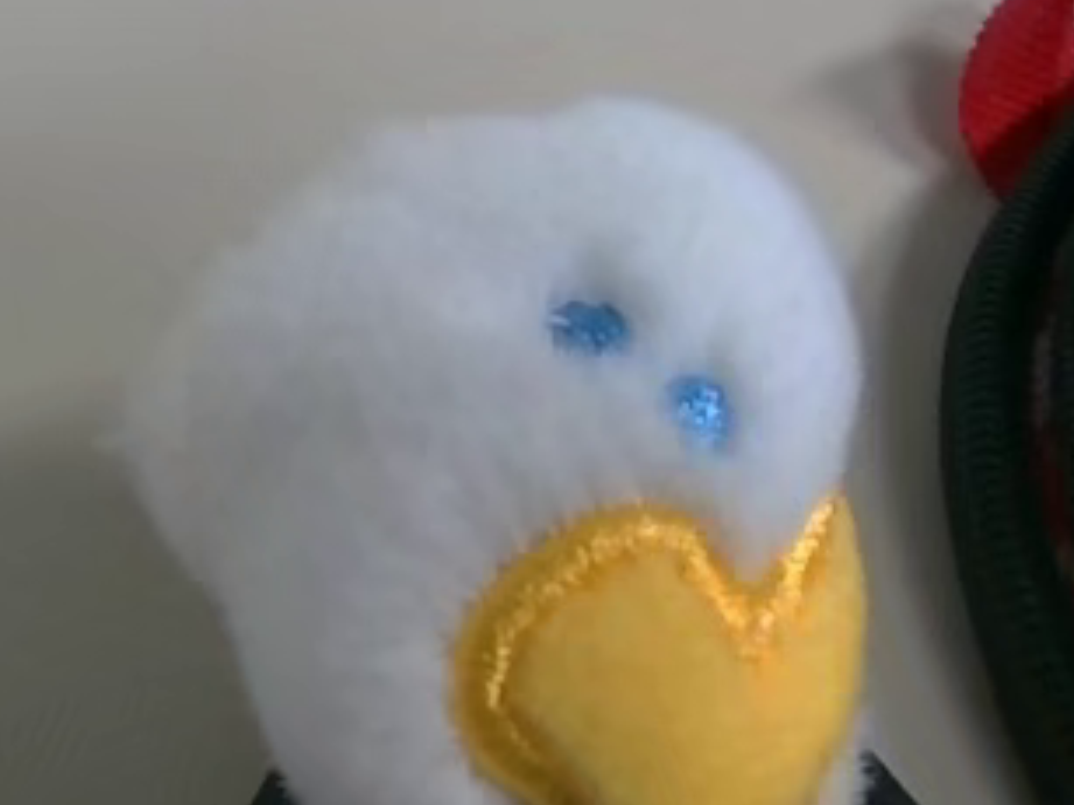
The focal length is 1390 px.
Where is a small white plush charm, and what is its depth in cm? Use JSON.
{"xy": [491, 439], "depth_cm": 6.3}
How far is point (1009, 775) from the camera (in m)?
0.12
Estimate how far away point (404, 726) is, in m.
0.06
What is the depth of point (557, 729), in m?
0.06
